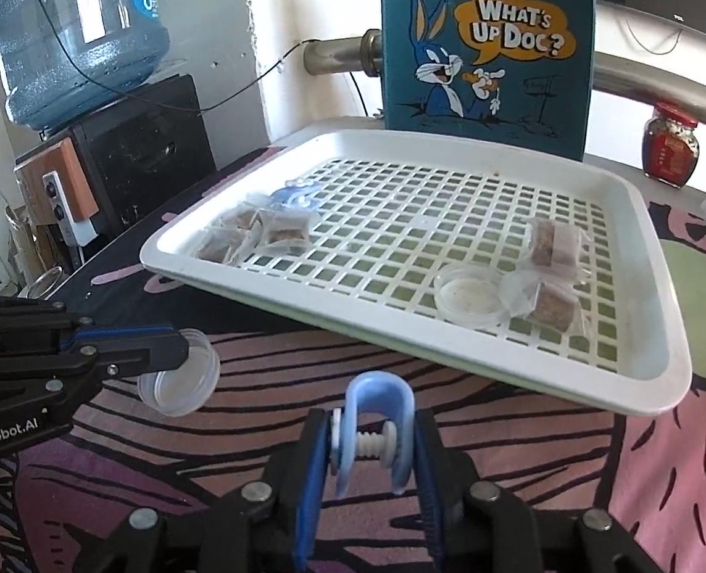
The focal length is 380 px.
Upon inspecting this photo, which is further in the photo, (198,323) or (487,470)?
(198,323)

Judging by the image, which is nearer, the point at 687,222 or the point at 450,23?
the point at 687,222

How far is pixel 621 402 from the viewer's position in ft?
0.346

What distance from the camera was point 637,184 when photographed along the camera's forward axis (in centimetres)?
34.6

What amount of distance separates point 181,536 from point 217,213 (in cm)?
25.1

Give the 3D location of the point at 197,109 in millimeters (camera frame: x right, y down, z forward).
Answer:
(-234, -269, 491)

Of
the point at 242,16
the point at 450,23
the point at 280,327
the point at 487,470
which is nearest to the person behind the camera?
the point at 487,470

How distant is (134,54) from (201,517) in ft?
1.694

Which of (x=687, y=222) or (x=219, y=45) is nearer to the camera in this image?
(x=687, y=222)

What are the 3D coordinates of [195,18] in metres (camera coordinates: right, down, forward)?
(-0.245, -0.418, 0.439)

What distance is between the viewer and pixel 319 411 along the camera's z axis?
11.1 cm

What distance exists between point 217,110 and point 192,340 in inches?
19.40

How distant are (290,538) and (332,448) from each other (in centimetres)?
4.1

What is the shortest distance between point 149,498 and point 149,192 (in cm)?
42.3

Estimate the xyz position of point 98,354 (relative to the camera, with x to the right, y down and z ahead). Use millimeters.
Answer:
(-101, 24, 123)

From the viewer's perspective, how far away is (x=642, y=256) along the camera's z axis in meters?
0.178

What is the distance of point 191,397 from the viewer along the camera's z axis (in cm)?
14.5

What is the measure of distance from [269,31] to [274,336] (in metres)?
0.484

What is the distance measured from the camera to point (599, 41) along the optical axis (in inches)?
38.77

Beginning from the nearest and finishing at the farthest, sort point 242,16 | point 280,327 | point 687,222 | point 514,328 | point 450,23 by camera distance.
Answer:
point 514,328
point 280,327
point 687,222
point 450,23
point 242,16

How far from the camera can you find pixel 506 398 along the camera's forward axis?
0.153 metres

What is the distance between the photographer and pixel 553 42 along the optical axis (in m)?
0.315

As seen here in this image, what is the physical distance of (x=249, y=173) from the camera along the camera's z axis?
0.307 metres
